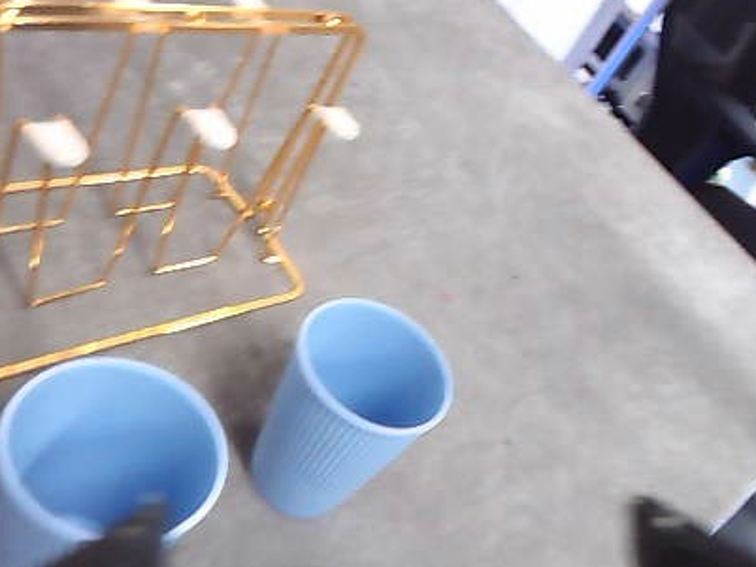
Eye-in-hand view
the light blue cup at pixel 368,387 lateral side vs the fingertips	Left.
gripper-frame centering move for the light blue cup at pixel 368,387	0.017 metres left and 0.108 metres down.
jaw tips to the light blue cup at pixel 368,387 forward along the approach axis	0.317 metres.
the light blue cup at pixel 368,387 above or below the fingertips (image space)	Above.
